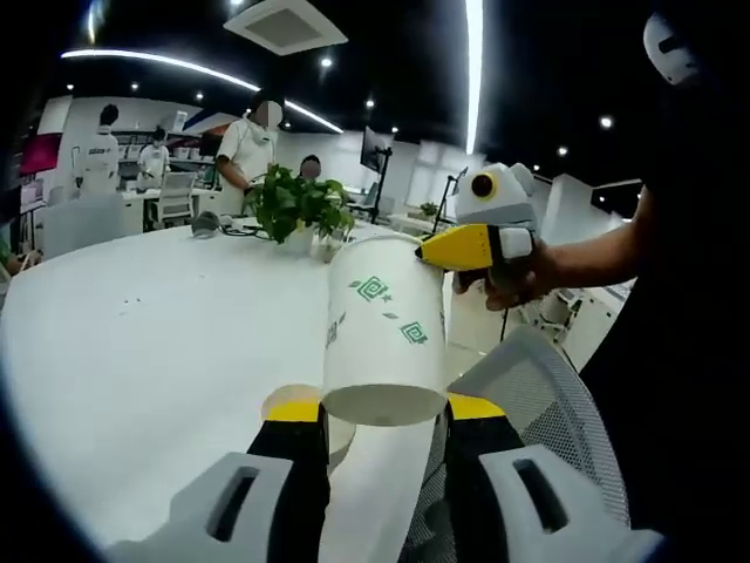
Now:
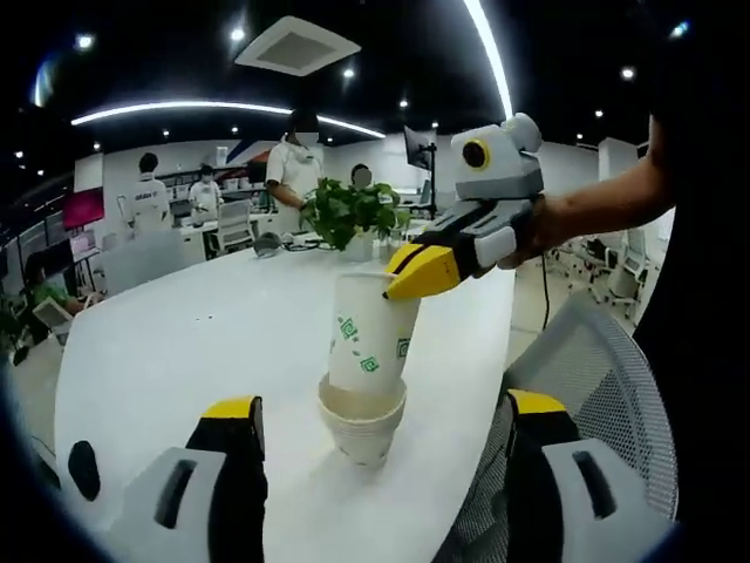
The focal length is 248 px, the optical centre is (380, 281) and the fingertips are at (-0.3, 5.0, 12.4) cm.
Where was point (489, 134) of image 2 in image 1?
[498, 172]
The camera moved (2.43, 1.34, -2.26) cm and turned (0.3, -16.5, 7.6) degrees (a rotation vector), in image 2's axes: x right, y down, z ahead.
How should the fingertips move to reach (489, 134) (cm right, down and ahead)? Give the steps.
In image 1: (498, 172)
Lens distortion: too large to triangulate
Depth ~ 16.2 cm
Right of the camera ~ 8.8 cm
Down from the camera ~ -11.9 cm
From the fingertips = (right, down, depth) - fingertips = (8.8, -11.9, 16.2) - (-0.3, 5.0, 12.4) = (9.1, -16.9, 3.8) cm
If I closed now, would that point be between the fingertips? no
